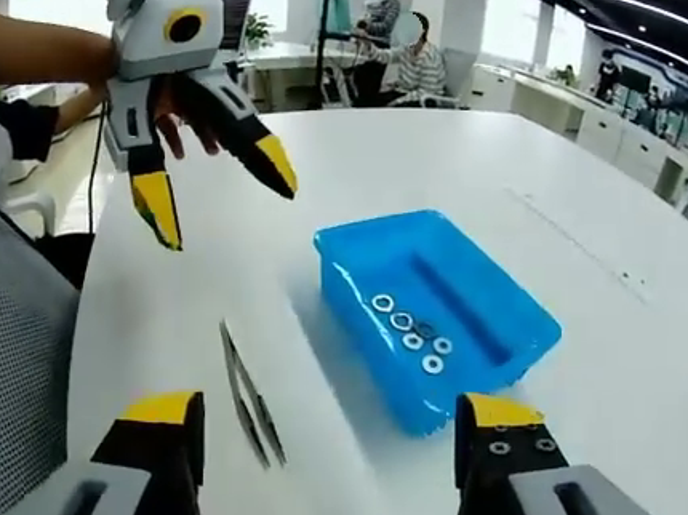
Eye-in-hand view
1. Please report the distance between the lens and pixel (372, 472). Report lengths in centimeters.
17.0
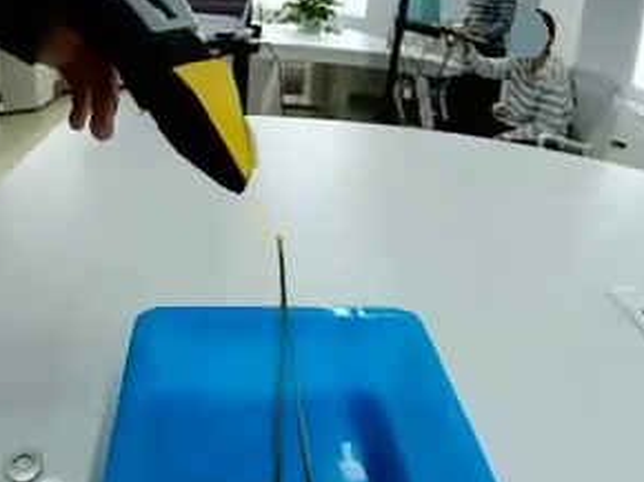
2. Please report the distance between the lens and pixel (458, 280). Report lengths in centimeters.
34.0
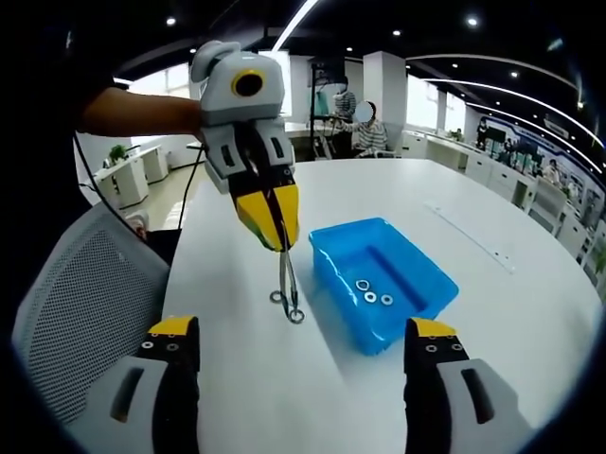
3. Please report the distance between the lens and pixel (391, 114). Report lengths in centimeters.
344.7
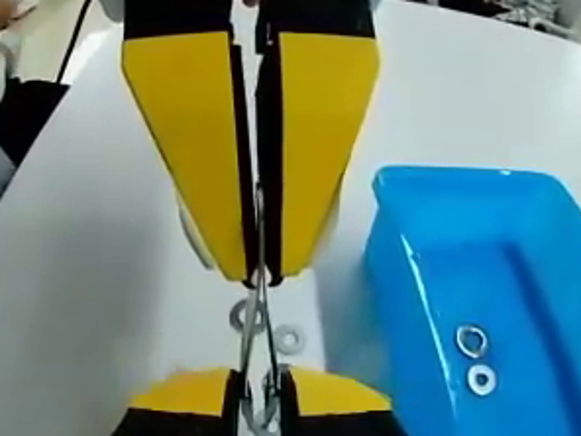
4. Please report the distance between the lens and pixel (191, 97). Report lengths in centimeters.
7.0
